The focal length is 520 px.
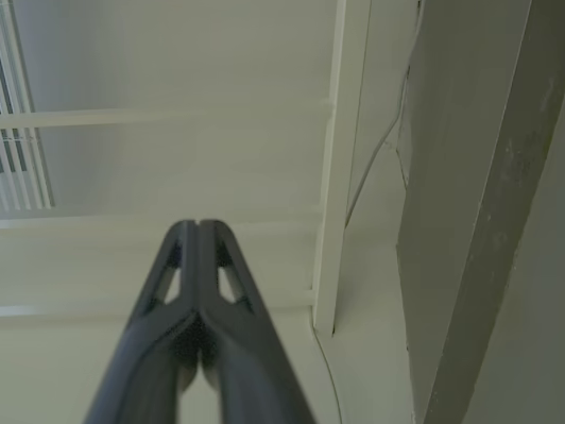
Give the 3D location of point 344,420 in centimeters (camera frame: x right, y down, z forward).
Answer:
(11.6, 39.7, 104.1)

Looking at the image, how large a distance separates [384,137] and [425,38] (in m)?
0.22

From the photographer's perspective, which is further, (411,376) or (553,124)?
(411,376)

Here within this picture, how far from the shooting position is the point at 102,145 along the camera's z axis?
1044 mm

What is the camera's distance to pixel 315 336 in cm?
106.9

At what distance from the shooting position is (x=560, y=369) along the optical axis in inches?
30.66

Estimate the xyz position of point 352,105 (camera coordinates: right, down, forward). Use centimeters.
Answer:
(10.7, -16.7, 84.0)

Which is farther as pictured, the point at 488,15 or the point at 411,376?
the point at 411,376

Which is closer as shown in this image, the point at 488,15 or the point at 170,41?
the point at 488,15

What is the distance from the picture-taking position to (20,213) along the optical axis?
0.99 meters

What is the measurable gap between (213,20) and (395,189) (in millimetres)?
516

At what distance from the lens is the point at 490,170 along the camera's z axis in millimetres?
776

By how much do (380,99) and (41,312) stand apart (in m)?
0.79

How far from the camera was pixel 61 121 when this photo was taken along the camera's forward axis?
766 mm

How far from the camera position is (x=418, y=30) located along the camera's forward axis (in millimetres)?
972

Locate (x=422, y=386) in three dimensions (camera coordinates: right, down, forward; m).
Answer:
(0.255, 0.323, 1.036)

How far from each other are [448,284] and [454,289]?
1.6 centimetres

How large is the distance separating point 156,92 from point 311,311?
0.54 m

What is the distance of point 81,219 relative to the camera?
34.23 inches

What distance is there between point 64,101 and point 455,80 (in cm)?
71.7

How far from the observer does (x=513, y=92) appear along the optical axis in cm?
71.9
